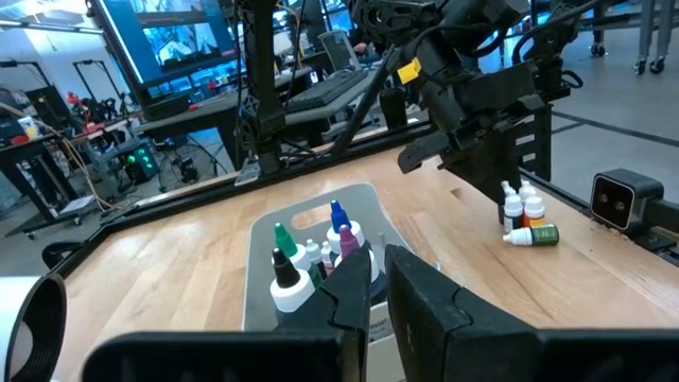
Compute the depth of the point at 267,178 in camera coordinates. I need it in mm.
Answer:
706 millimetres, roughly.
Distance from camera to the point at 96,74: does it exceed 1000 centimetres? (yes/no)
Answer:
No.
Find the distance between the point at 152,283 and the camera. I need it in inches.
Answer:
That's 18.9 inches.
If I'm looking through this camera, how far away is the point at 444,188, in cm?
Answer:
It's about 50.6 centimetres away.
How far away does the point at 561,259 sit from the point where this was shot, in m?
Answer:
Close to 0.321 metres.
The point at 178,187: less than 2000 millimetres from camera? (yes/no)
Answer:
No.
